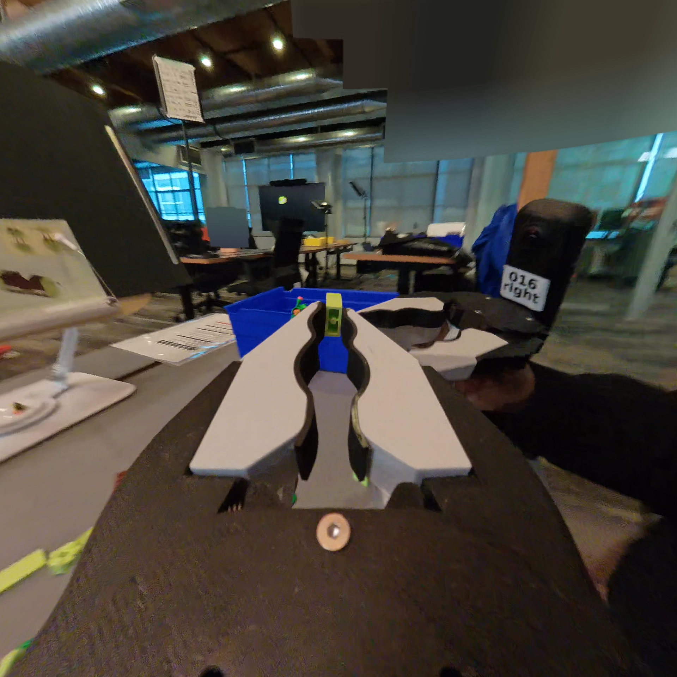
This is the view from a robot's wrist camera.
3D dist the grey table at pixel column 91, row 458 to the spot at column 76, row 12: 4.27 meters
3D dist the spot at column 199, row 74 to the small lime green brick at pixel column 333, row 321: 6.55 meters
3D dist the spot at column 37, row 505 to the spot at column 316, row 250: 3.81 meters
